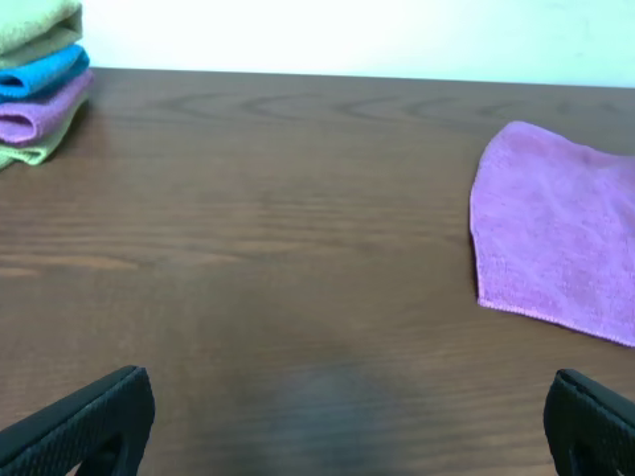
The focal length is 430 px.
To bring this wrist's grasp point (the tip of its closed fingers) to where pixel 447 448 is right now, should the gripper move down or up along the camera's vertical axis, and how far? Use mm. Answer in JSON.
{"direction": "down", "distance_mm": 82}

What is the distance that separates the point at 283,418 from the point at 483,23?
59.7cm

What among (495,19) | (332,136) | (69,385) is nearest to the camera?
(69,385)

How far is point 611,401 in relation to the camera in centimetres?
7.3

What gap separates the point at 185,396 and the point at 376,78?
1.669ft

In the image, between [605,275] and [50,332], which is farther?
[605,275]

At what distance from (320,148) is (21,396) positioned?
321mm

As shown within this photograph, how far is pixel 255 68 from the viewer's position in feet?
1.926

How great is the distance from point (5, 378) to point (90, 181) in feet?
0.605

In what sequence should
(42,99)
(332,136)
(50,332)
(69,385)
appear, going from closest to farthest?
(69,385)
(50,332)
(42,99)
(332,136)

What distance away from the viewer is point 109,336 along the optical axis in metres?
0.266

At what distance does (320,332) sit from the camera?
0.281 metres

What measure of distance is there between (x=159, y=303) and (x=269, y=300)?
2.79 inches

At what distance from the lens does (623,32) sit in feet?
2.075

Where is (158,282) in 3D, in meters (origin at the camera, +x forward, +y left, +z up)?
(0.301, 0.108, -0.030)

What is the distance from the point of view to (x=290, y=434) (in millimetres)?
231

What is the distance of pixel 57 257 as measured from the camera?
1.019ft

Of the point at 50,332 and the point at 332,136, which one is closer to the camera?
the point at 50,332

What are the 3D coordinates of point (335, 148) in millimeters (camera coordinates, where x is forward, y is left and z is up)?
(454, -20, 94)

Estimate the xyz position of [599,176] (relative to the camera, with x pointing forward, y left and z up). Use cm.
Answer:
(45.5, -31.4, 6.9)

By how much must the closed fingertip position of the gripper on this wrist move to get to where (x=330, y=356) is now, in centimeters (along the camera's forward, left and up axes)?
(17.3, -0.3, -4.0)

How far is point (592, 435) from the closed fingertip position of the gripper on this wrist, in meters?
0.049

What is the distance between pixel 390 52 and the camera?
60.1 centimetres

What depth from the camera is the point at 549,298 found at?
314 millimetres

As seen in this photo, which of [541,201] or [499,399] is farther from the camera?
[541,201]

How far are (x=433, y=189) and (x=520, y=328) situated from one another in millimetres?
167

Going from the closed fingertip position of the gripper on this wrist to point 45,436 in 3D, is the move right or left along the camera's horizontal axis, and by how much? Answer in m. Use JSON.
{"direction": "left", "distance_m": 0.046}
